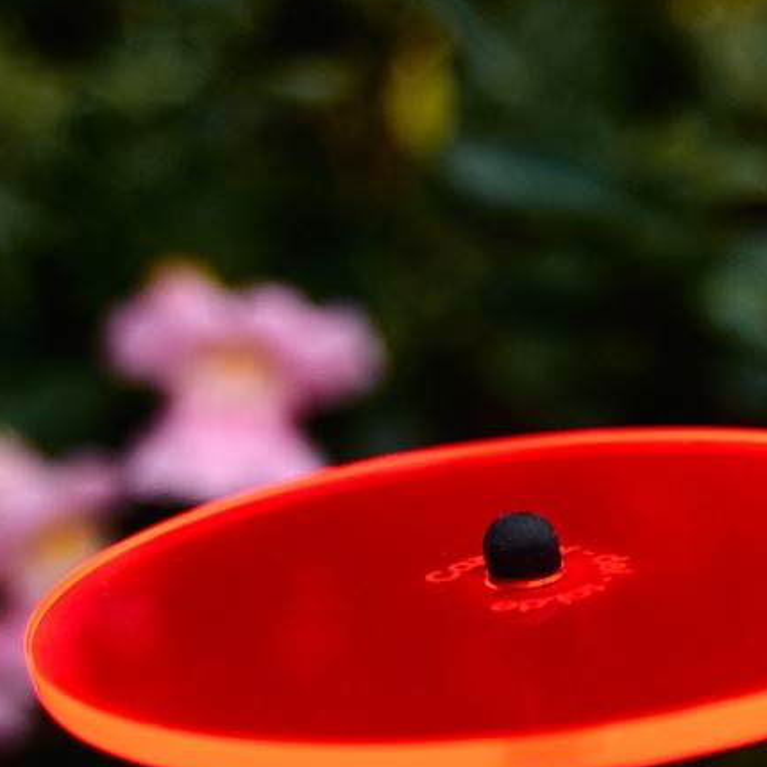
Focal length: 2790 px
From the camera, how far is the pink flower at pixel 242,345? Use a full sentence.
In camera coordinates, the pink flower at pixel 242,345 has a depth of 28.9 cm.

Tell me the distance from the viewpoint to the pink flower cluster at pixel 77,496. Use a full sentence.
Looking through the camera, the pink flower cluster at pixel 77,496 is about 28.8 cm away.

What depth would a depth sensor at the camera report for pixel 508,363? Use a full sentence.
Relative to the camera, pixel 508,363 sits at a depth of 31.0 cm.

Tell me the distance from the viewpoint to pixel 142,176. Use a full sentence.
By my estimate, pixel 142,176 is 30.3 cm from the camera.

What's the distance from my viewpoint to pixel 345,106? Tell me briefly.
Measured from the camera, pixel 345,106 is 30.7 cm away.

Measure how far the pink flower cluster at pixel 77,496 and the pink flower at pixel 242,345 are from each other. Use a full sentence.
The distance separating the pink flower cluster at pixel 77,496 and the pink flower at pixel 242,345 is roughly 2.3 cm.

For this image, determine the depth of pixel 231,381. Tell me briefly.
The range from the camera to pixel 231,381 is 28.8 cm.

